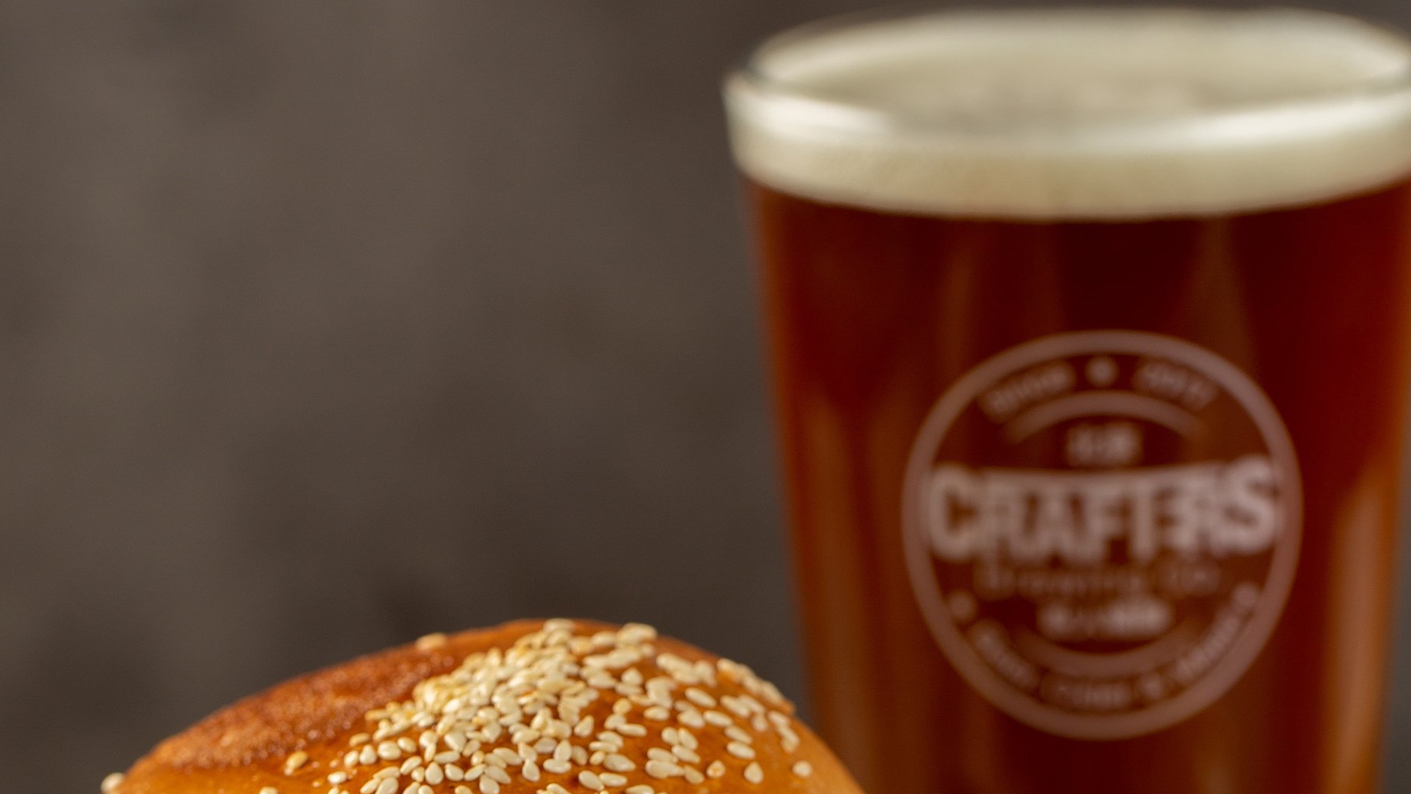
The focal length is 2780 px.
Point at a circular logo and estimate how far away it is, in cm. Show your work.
Pixel: (1103, 528)
Edge pixels: (1062, 735), (1140, 335)
Size in pixels = sqrt((1140 - 1062)^2 + (735 - 335)^2) = 408 px
Real size ≈ 5.1 cm
Depth = focal length * real size / size in pixels = 2780 * 5.1 / 408 = 34.7 cm
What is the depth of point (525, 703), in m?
0.306
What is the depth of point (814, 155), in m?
0.348
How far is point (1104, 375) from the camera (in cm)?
33.9
